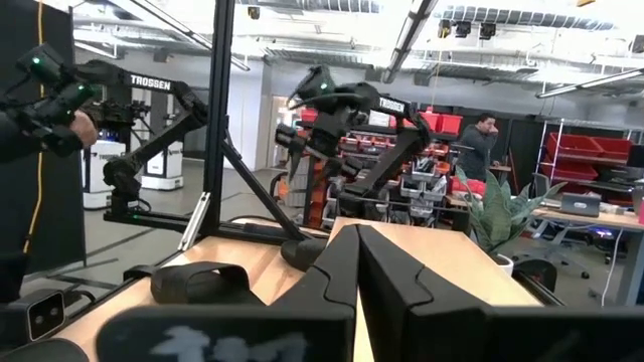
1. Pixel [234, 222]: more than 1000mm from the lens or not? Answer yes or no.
no
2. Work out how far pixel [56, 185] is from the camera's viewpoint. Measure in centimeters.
217.1
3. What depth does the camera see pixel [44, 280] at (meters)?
2.077
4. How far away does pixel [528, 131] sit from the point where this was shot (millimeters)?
3710
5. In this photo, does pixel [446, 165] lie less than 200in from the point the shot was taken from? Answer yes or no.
yes
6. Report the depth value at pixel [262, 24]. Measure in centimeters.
397.9
